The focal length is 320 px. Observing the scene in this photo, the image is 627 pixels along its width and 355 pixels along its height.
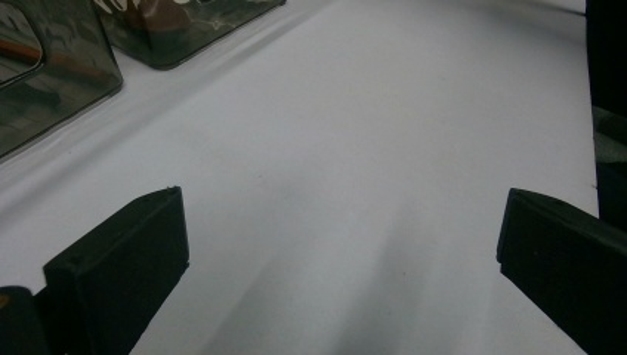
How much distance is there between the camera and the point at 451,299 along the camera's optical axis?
136 millimetres

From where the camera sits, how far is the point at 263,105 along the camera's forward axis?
0.646 ft

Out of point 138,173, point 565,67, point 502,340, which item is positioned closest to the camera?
point 502,340

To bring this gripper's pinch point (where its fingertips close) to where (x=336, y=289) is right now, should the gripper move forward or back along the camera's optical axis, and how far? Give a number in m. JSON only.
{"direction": "forward", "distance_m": 0.019}

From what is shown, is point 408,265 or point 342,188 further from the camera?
point 342,188

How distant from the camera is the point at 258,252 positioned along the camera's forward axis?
13.8 centimetres

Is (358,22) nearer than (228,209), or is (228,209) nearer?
(228,209)

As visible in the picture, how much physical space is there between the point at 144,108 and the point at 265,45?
0.10m

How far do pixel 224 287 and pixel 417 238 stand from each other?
90 mm

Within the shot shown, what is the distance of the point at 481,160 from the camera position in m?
0.19

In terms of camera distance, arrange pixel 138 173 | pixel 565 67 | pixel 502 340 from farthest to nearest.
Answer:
pixel 565 67
pixel 138 173
pixel 502 340

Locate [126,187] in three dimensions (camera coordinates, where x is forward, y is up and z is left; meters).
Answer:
(0.149, -0.004, 0.088)

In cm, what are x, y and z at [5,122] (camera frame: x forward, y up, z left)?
(14.2, 2.5, 13.8)

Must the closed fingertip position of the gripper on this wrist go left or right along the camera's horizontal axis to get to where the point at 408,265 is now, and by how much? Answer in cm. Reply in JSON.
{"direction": "right", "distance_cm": 3.3}

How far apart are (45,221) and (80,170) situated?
2.8 centimetres

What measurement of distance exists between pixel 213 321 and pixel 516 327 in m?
0.12

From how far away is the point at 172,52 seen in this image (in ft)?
0.67

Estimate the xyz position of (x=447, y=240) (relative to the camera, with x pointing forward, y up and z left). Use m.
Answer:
(0.154, -0.030, -0.064)

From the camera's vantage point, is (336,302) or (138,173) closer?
(336,302)

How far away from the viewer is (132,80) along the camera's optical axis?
19.6 cm

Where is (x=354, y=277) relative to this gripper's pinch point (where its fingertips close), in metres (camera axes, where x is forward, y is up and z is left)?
(0.023, -0.035, -0.008)

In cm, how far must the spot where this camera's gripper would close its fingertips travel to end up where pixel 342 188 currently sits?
5.2

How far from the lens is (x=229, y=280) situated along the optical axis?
0.13m

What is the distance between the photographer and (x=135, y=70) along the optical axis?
203 mm

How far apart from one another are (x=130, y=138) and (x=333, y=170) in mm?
108

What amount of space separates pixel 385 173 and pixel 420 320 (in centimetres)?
7.6

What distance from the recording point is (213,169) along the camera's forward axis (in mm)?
163
